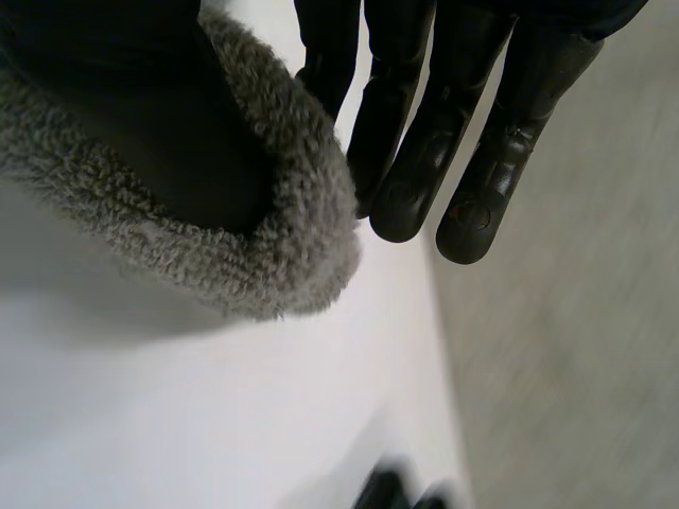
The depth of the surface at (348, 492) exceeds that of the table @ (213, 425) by 10.6 cm.
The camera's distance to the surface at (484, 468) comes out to 63.3 cm.
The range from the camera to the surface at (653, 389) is 53.4 cm.
